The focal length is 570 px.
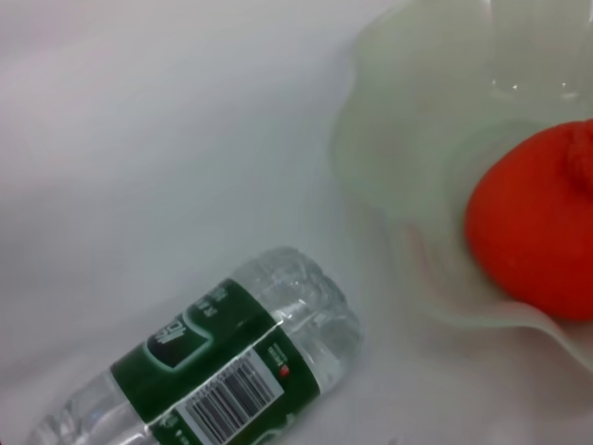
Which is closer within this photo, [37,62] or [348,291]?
[348,291]

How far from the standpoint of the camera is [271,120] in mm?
322

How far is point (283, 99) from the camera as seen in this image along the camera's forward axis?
330 millimetres

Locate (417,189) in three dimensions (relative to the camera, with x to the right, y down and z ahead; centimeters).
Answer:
(6.2, -1.7, 29.1)

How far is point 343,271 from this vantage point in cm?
27.3

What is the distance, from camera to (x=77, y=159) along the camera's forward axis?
12.16 inches

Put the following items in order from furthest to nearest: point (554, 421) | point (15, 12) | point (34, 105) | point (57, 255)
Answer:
point (15, 12)
point (34, 105)
point (57, 255)
point (554, 421)

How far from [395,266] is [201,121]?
13.6 centimetres

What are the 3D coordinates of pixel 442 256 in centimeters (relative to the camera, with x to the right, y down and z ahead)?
(7.0, 1.7, 27.4)

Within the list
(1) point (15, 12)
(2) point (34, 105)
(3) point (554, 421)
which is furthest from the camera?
(1) point (15, 12)

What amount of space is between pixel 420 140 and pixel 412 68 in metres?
0.037

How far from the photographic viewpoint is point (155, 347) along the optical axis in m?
0.197

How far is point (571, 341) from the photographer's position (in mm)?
249

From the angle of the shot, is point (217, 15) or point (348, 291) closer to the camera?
point (348, 291)

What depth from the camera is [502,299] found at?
0.263m

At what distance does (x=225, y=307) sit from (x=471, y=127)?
178 mm

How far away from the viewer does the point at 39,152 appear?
0.312 m

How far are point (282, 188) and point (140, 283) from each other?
85 millimetres

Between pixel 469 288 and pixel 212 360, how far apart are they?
13.3 centimetres

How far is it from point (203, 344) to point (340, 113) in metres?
0.172

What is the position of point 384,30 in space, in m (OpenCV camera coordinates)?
(0.043, -0.094, 0.281)

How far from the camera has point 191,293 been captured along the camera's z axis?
0.269 metres

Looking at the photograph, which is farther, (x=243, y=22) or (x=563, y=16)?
(x=243, y=22)
